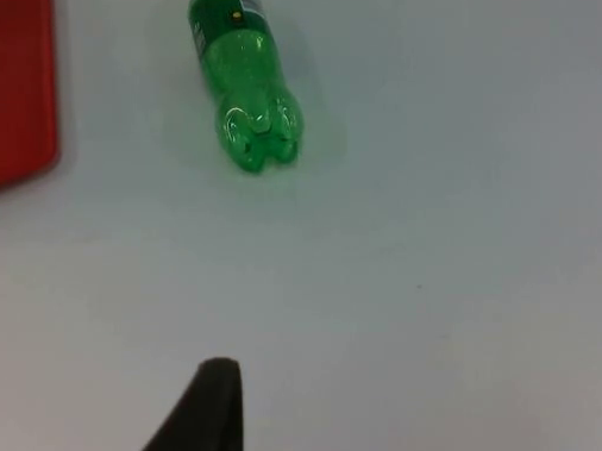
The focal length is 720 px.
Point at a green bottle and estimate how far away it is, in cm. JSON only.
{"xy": [258, 123], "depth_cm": 48.6}
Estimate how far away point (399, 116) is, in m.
0.55
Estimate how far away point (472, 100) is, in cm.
55.8
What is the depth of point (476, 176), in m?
0.51
